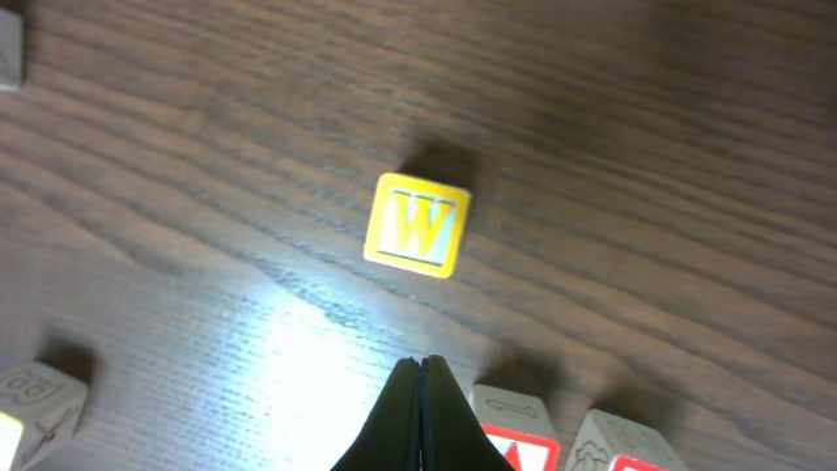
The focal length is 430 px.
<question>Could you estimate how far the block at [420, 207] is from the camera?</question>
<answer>0.140 m from the camera.</answer>
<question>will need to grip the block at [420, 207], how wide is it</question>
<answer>Somewhere near 0.030 m.</answer>
